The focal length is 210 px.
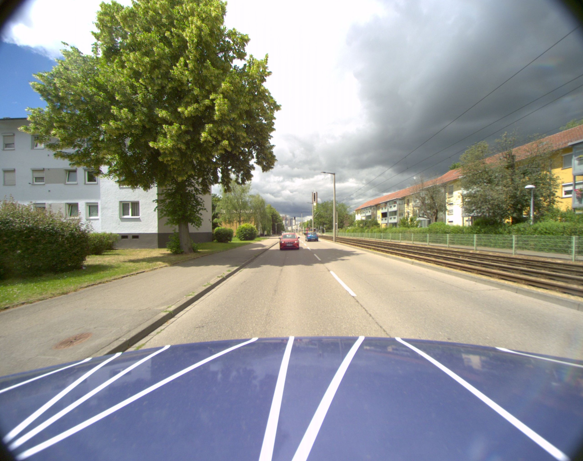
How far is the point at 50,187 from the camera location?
15542 mm

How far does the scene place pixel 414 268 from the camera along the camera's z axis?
8.49 m

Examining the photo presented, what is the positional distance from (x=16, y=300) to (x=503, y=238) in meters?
23.4

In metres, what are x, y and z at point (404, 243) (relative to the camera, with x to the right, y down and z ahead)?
(13.01, 1.48, 23.79)

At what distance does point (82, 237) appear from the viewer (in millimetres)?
7337

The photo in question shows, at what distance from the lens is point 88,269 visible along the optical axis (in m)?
8.08

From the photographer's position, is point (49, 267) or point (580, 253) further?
point (580, 253)

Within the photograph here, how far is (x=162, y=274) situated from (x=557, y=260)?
59.0 feet

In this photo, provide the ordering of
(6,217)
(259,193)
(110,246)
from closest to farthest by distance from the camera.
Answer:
(6,217), (110,246), (259,193)

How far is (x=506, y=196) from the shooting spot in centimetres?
1379

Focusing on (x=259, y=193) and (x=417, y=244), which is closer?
(x=417, y=244)

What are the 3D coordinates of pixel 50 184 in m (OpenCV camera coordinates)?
(-17.98, -3.42, 15.55)

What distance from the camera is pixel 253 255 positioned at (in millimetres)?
14209

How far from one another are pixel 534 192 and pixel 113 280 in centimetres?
2222

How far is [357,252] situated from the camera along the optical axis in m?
15.2

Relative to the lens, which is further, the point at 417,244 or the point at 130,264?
the point at 417,244

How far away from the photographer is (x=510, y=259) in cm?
1148

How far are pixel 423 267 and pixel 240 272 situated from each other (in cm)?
781

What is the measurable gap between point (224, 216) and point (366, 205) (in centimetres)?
4295

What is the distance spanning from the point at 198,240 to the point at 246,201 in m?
28.3

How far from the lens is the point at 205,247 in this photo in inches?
717

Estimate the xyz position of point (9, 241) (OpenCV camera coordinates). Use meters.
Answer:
(-7.47, 0.29, 5.51)

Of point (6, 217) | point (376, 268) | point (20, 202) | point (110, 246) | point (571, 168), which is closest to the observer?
point (6, 217)
